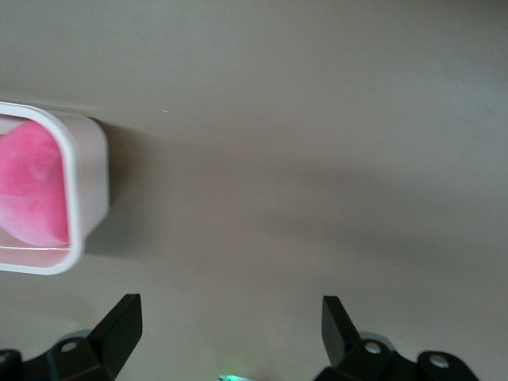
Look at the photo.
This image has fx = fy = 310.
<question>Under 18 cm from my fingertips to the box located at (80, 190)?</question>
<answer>No.</answer>
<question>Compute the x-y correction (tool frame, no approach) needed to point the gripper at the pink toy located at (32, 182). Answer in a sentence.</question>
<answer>In the plane normal to the approach direction, the tool must move to align with the pink toy located at (32, 182) by 31.0 cm to the left and 4.0 cm up.</answer>
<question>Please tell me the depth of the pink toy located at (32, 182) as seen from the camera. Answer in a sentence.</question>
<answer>From where the picture was taken, the pink toy located at (32, 182) is about 44.0 cm away.</answer>
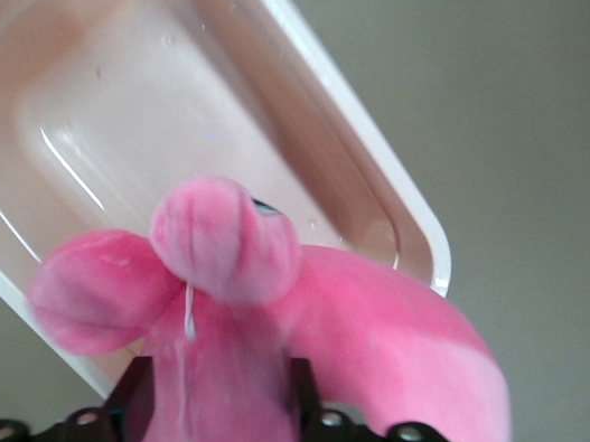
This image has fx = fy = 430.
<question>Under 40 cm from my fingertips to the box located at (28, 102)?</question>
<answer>Yes.</answer>
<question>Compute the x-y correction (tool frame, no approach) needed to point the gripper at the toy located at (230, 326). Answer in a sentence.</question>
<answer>In the plane normal to the approach direction, the tool must move to align with the toy located at (230, 326) by 0.2 cm to the right and 2.1 cm up.</answer>
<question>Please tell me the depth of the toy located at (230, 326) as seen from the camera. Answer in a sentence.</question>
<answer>From where the picture was taken, the toy located at (230, 326) is about 16.4 cm away.</answer>
